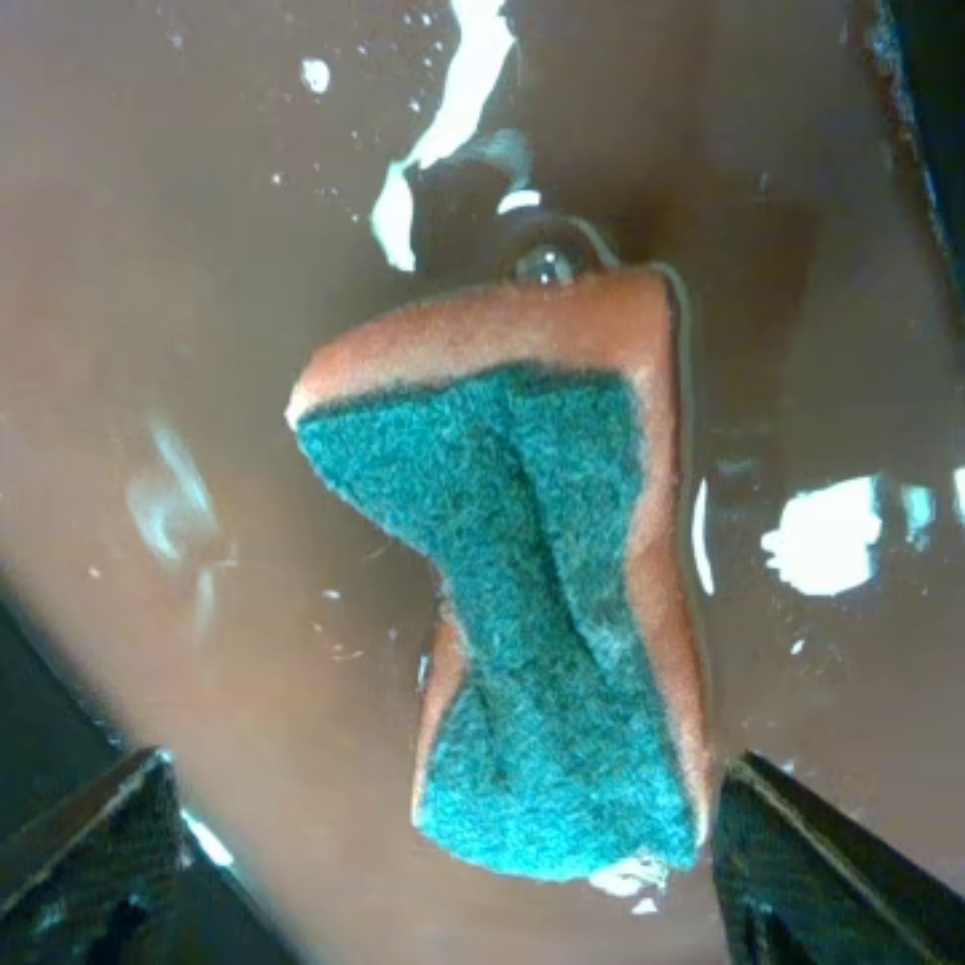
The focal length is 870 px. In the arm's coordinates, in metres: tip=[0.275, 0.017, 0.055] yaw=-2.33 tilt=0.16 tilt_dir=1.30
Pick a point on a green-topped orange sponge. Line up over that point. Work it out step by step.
Green-topped orange sponge: pixel (529, 604)
Where the gripper would land: (467, 661)
Offset right in the picture: about 0.007 m
Offset up in the picture: about 0.010 m
Picture right, in the arm's axes = (cos(yaw), sin(yaw)) = (cos(-2.33), sin(-2.33)) = (-0.688, -0.725)
Picture up, in the arm's axes = (-sin(yaw), cos(yaw)) = (0.725, -0.688)
Move = offset right * picture right + offset up * picture up = 0.007 * (-0.688, -0.725) + 0.010 * (0.725, -0.688) = (0.002, -0.012) m
Target = tip + move = (0.275, 0.017) + (0.002, -0.012) = (0.277, 0.005) m
Distance to move = sqrt(0.002^2 + (-0.012)^2) = 0.012 m
Lined up already (within 0.02 m)? 0.012 < 0.02, so yes
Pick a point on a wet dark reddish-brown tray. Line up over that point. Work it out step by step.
Wet dark reddish-brown tray: pixel (130, 320)
Where the gripper would land: (467, 661)
Offset right in the picture: about -0.061 m
Offset up in the picture: about 0.030 m
Picture right, in the arm's axes = (cos(yaw), sin(yaw)) = (cos(-2.33), sin(-2.33)) = (-0.688, -0.725)
Picture up, in the arm's axes = (-sin(yaw), cos(yaw)) = (0.725, -0.688)
Move = offset right * picture right + offset up * picture up = -0.061 * (-0.688, -0.725) + 0.030 * (0.725, -0.688) = (0.064, 0.024) m
Target = tip + move = (0.275, 0.017) + (0.064, 0.024) = (0.339, 0.041) m
Distance to move = sqrt(0.064^2 + 0.024^2) = 0.068 m
Lined up already (within 0.02 m)? 0.068 >= 0.02, so no
